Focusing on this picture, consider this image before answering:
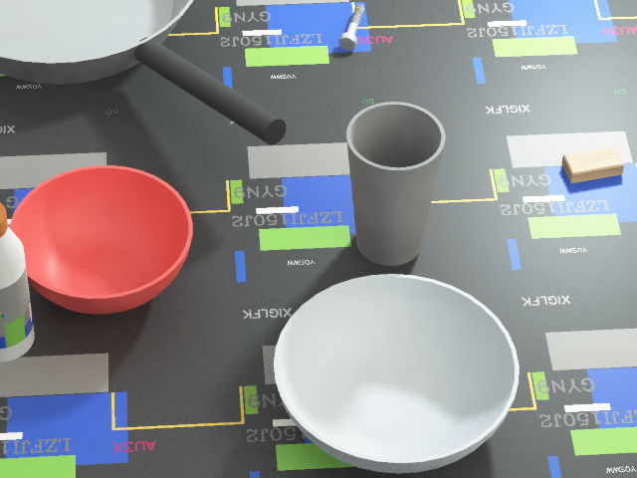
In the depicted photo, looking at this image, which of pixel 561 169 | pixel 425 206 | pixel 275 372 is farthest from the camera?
pixel 561 169

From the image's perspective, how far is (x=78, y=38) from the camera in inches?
69.70

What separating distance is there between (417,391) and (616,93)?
1.215ft

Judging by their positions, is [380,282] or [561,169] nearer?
[380,282]

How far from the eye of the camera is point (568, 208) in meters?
1.65

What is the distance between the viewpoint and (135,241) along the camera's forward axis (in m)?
1.61

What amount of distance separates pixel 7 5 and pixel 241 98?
0.28m

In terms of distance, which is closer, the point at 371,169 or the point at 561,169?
the point at 371,169

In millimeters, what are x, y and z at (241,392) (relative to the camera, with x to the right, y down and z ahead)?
(-56, 111, 1515)

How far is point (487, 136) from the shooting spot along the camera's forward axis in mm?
1702

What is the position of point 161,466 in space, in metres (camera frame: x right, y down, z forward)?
(-0.110, 0.160, 1.468)

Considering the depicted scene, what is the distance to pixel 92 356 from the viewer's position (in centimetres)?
153.6

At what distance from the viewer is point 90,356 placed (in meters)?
1.54

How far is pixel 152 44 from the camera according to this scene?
170.4cm

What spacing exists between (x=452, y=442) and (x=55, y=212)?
1.182ft

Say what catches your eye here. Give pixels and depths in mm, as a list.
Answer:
- cup [393, 191]: 1532 mm
- bolt [349, 36]: 1761 mm

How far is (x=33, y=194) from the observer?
5.177 feet

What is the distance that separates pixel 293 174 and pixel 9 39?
0.29m
